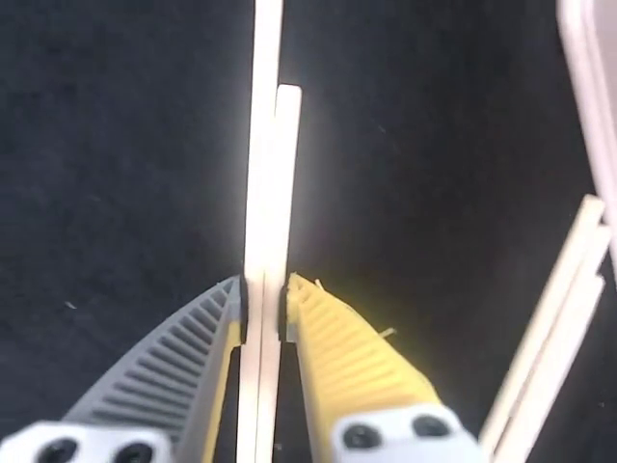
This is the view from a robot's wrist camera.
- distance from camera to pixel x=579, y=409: 16.9 cm
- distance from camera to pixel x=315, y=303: 11.9 cm
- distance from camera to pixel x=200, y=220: 13.7 cm
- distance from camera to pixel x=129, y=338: 14.6 cm
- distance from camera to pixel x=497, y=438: 16.6 cm
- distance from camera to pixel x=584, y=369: 16.3 cm
